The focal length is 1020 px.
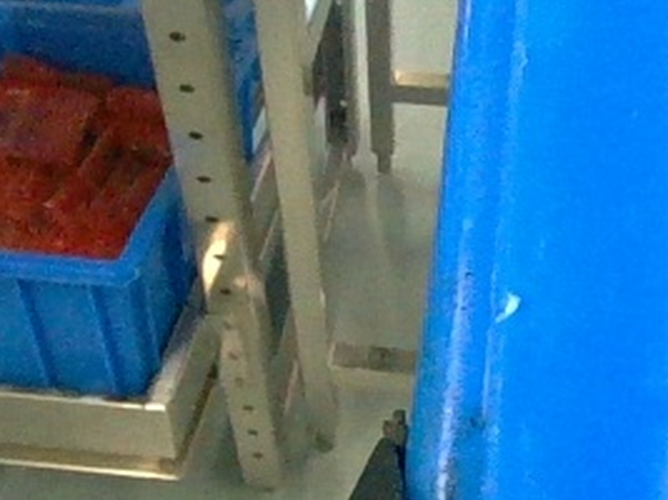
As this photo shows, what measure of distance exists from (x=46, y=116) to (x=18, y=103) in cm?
4.0

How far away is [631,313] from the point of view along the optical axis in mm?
75

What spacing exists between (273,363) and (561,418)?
38.21 inches

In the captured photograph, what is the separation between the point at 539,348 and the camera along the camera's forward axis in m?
0.075

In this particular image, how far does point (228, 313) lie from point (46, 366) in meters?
0.169

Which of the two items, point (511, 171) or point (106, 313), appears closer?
point (511, 171)

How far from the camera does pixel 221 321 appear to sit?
3.227 ft

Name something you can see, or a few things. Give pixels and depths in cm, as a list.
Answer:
- smaller blue bin [3, 288]: 91.1 cm
- upright post [213, 128]: 86.2 cm

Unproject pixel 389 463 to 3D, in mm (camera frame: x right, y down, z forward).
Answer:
(5, 20, 92)

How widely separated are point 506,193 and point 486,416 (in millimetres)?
18

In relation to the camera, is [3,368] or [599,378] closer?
[599,378]

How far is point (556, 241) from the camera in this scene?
78mm

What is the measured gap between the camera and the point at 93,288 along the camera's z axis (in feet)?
2.928

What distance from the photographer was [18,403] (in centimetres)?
94.5

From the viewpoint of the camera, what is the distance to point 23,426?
3.124 ft

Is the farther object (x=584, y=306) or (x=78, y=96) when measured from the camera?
(x=78, y=96)

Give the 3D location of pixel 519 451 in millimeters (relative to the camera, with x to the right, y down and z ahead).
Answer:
(13, 15, 72)

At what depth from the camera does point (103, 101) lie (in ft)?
3.824
